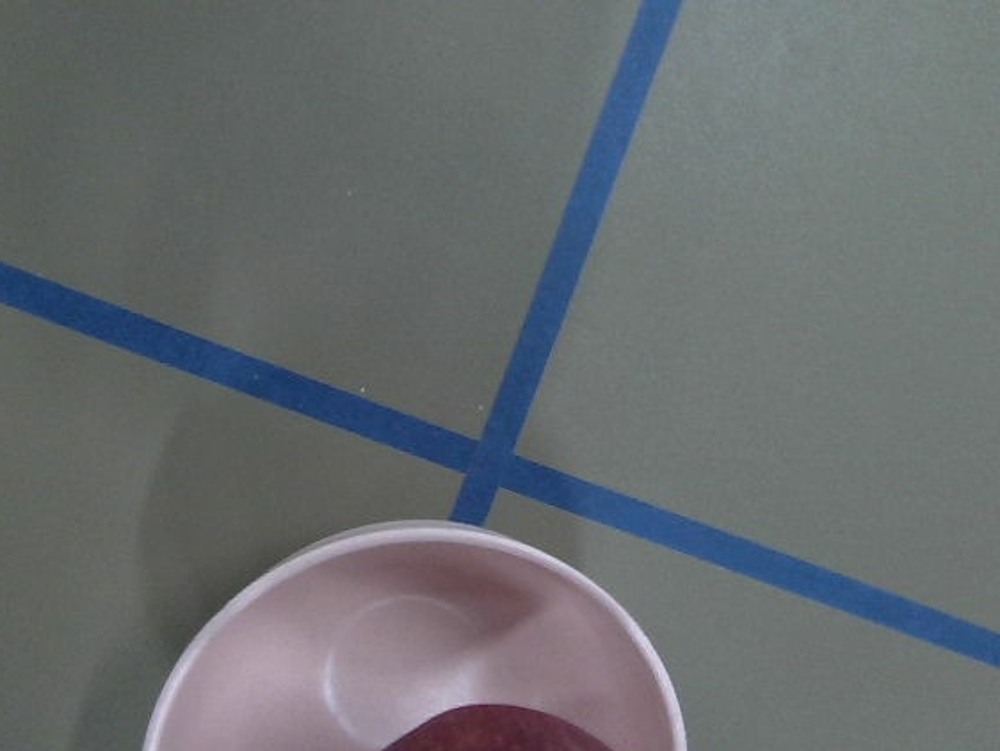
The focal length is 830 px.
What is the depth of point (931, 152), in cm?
22.5
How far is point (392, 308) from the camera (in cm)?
22.1
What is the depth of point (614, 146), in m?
0.22
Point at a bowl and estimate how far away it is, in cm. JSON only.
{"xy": [392, 623], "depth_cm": 22.1}
